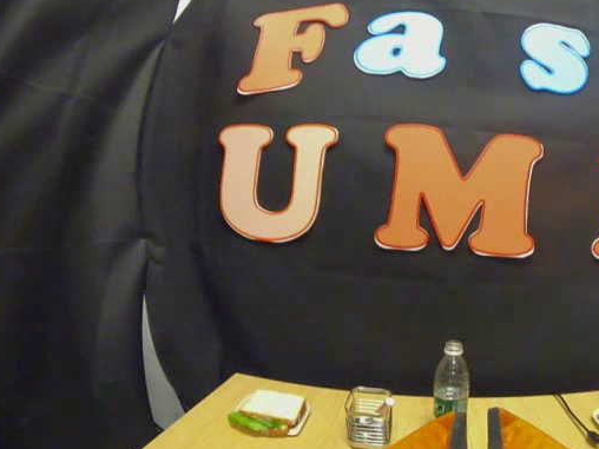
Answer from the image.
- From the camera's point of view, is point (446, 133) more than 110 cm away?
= no
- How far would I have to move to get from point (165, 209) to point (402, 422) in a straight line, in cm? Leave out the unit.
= 79
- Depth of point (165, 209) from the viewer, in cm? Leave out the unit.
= 97
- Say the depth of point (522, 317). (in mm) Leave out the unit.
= 718
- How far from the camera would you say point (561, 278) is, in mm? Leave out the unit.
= 684
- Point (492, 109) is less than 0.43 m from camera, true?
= no
